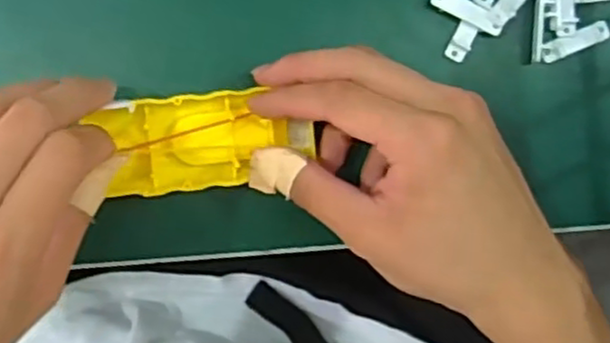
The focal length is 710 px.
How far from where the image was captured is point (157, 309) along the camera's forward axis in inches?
21.31

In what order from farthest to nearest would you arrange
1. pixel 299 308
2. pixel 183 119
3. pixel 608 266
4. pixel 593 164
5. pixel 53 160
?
pixel 608 266
pixel 299 308
pixel 593 164
pixel 183 119
pixel 53 160

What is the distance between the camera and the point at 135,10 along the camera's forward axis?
12.89 inches

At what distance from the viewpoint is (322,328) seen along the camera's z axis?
0.527 metres

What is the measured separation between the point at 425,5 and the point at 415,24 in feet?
0.035

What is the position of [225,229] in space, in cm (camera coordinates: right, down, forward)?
(-3.7, 2.7, 33.8)

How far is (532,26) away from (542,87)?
0.100ft

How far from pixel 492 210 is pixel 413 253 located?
36mm

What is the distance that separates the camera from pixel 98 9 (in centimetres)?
32.5

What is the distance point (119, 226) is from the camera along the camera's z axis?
0.324m

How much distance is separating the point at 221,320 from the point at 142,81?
10.33 inches

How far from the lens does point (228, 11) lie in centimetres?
33.0

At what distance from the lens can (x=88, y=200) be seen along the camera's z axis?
281 mm

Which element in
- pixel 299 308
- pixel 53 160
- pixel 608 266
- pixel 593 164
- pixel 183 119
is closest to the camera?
pixel 53 160

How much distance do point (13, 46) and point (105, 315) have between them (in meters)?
0.244

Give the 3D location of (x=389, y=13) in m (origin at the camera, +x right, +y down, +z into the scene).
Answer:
(0.041, -0.077, 0.338)

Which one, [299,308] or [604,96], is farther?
[299,308]

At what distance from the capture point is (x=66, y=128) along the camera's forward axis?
0.254 meters

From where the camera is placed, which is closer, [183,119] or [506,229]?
[506,229]

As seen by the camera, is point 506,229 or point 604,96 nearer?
point 506,229

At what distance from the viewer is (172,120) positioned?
320mm

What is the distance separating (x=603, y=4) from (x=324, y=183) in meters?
0.171

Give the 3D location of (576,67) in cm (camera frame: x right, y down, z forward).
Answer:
(13.6, -5.2, 34.6)
